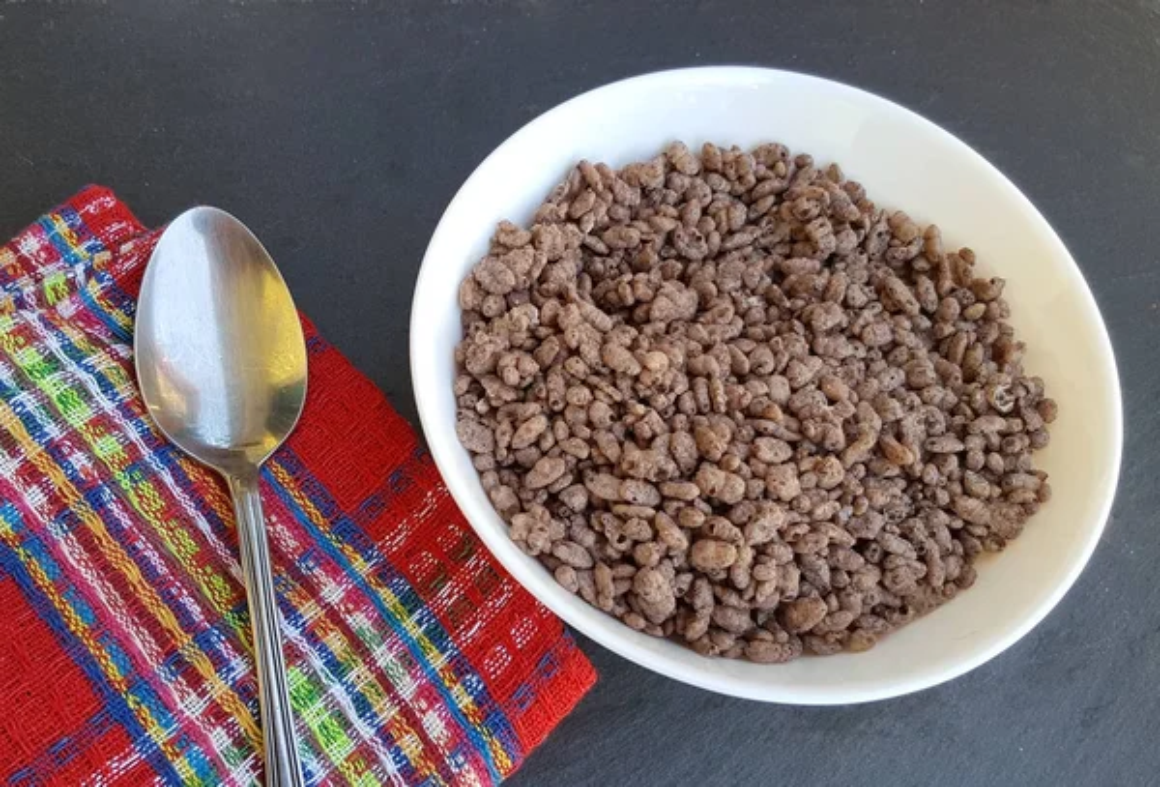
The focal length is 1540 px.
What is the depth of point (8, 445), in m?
0.342
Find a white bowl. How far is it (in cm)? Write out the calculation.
Position in the image: (892, 178)
Edge pixels: (515, 138), (1089, 550)
Size in pixels = √((1089 - 515)² + (550 - 138)²) = 707 px
Physical size ≈ 16.7 cm
Distance = focal length · physical size / size in pixels = 1540 · 16.7 / 707 = 36.4 cm
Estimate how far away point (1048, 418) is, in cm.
35.9
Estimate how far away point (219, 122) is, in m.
0.435
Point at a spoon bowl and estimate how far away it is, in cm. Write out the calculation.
Position in the image: (219, 343)
Edge pixels: (198, 207), (238, 468)
Size in pixels = √((238 - 198)² + (468 - 207)²) = 264 px
Physical size ≈ 6.2 cm
Distance = focal length · physical size / size in pixels = 1540 · 6.2 / 264 = 36.2 cm
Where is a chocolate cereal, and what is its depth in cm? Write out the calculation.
Position in the image: (745, 405)
Edge pixels: (461, 300), (1041, 503)
Size in pixels = √((1041 - 461)² + (503 - 300)²) = 614 px
Physical size ≈ 13.9 cm
Distance = focal length · physical size / size in pixels = 1540 · 13.9 / 614 = 34.9 cm
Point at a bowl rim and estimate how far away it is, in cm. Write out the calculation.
Position in the image: (739, 681)
Edge pixels: (507, 142), (1029, 629)
Size in pixels = √((1029 - 507)² + (629 - 142)²) = 714 px
Physical size ≈ 15.2 cm
Distance = focal length · physical size / size in pixels = 1540 · 15.2 / 714 = 32.8 cm
